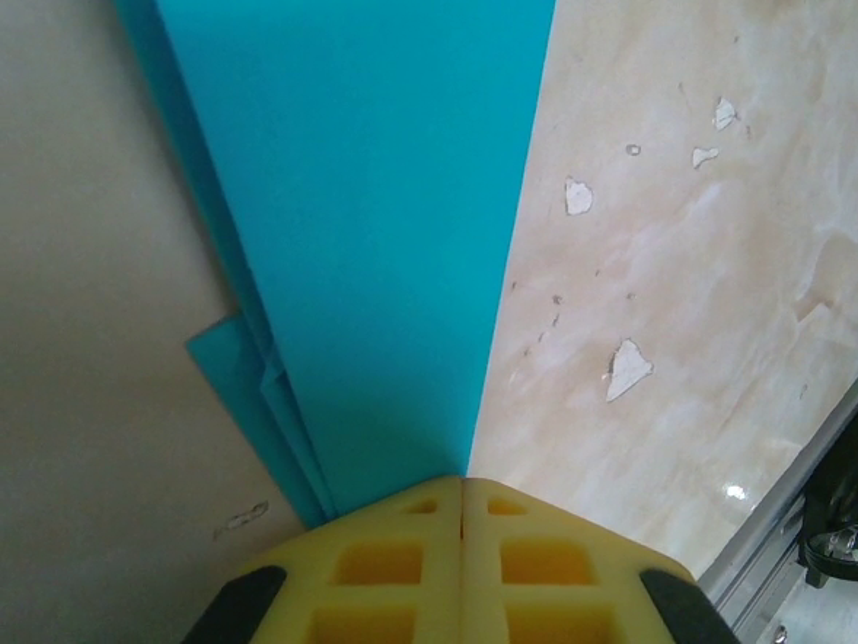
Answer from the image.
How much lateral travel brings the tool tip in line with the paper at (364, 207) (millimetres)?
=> Left by 11 mm.
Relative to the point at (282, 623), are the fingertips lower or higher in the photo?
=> Higher.
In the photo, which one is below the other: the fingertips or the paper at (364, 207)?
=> The fingertips.
